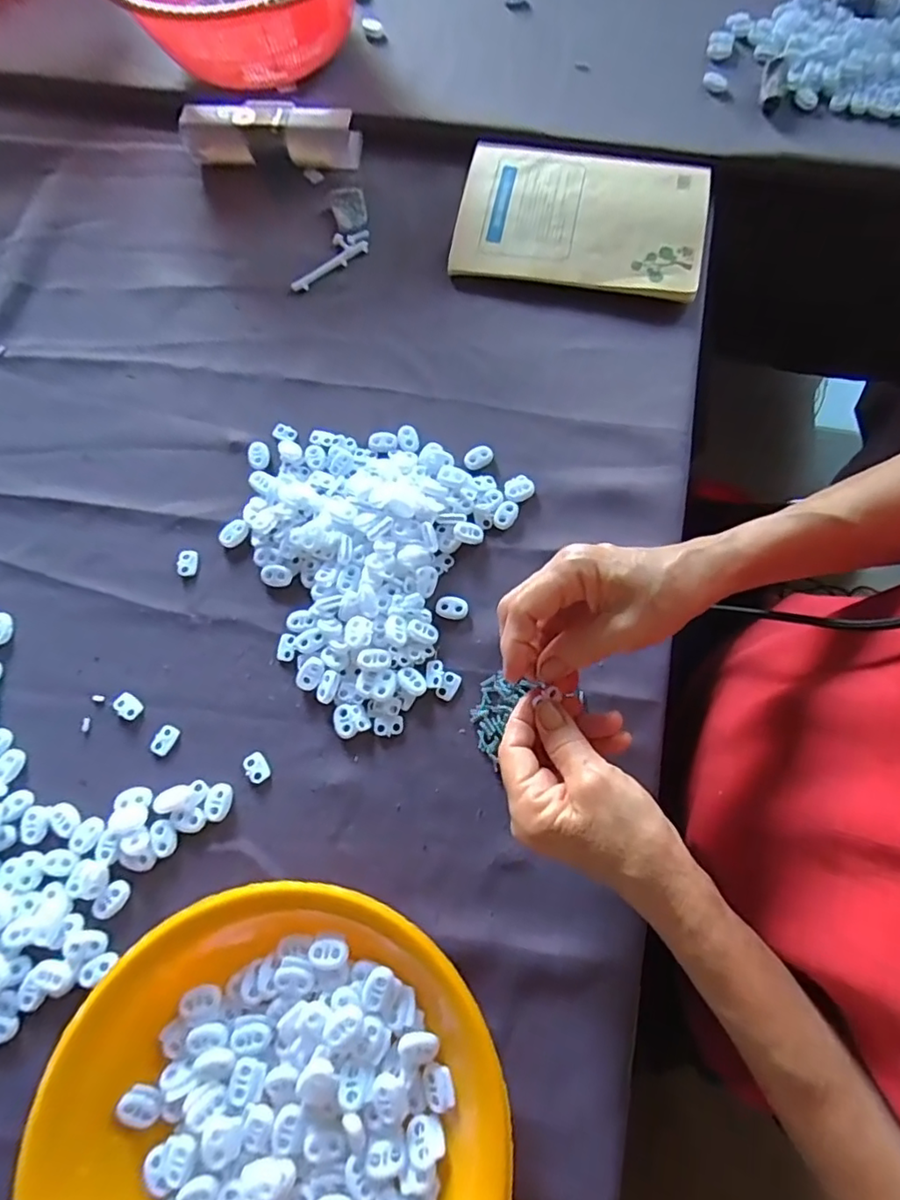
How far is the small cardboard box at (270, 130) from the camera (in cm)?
53.5
